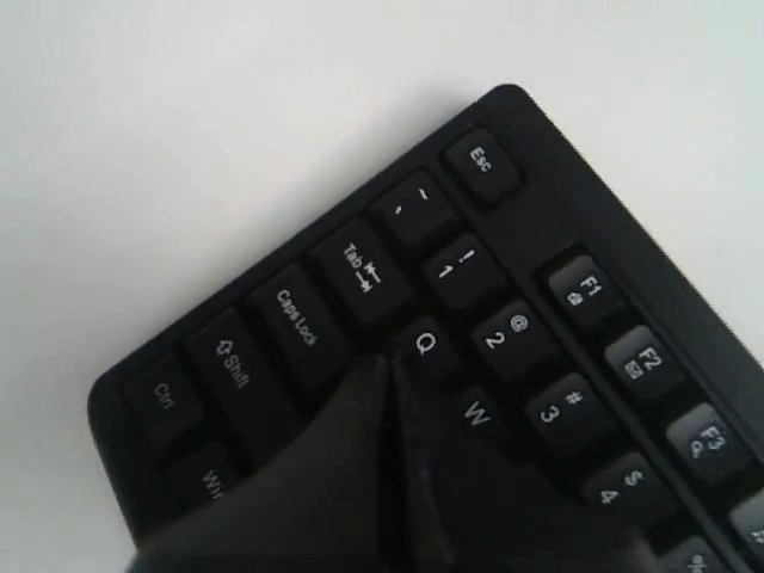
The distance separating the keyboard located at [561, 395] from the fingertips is 3.8 centimetres.
